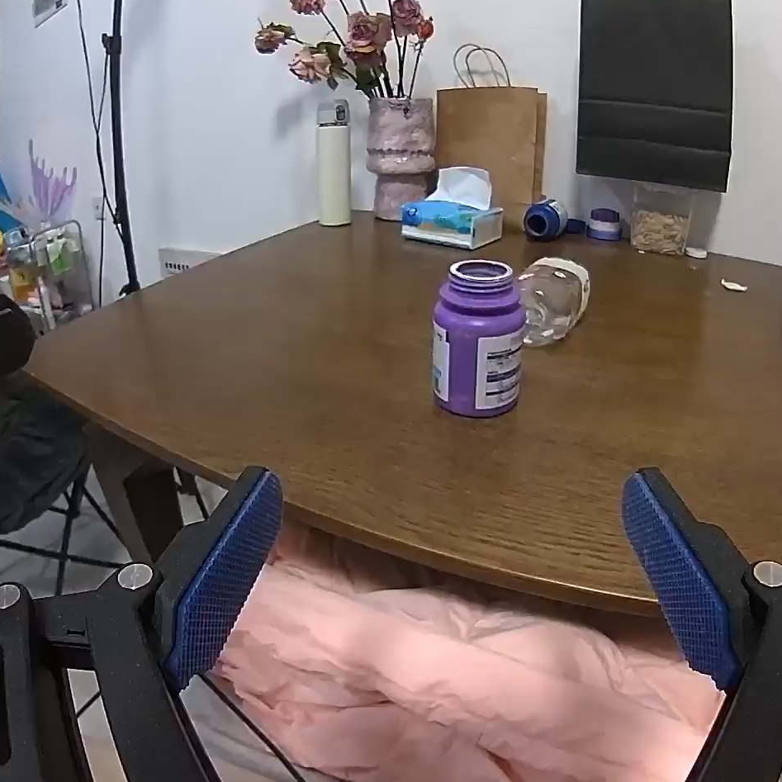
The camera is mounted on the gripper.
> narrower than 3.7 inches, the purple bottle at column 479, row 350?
yes
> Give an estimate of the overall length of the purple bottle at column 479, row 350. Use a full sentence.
The overall length of the purple bottle at column 479, row 350 works out to 10.9 centimetres.
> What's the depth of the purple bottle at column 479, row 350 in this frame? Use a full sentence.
Relative to the camera, the purple bottle at column 479, row 350 sits at a depth of 32.5 centimetres.
